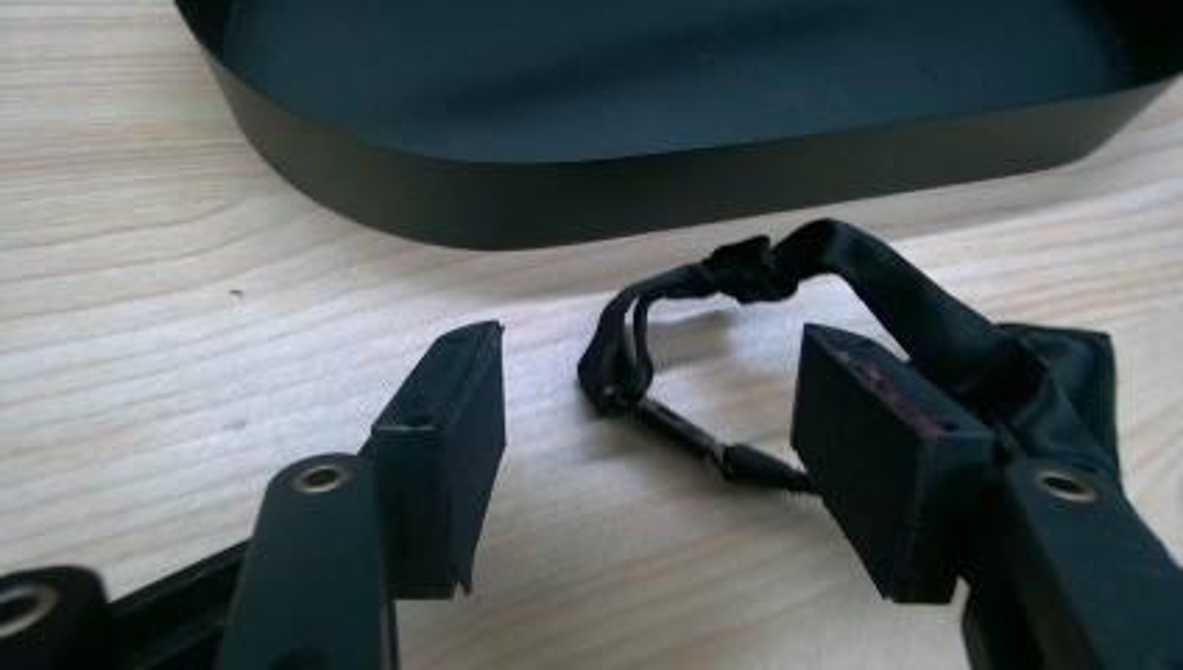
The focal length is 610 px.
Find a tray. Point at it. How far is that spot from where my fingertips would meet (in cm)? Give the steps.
Where the fingertips would meet: pixel (646, 370), depth ~ 11.2 cm
Tray: pixel (520, 124), depth ~ 16.0 cm
Ahead = object depth - fingertip depth = 16.0 - 11.2 = 4.8 cm
Right of the fingertips ~ -2.9 cm
Down from the fingertips ~ -6.2 cm
Straight-line distance = sqrt(ahead**2 + right**2 + down**2) = sqrt(4.8**2 + (-2.9)**2 + (-6.2)**2) = 8.4 cm
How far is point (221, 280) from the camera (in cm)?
13.1
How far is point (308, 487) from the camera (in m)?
0.065
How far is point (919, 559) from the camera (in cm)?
7.1
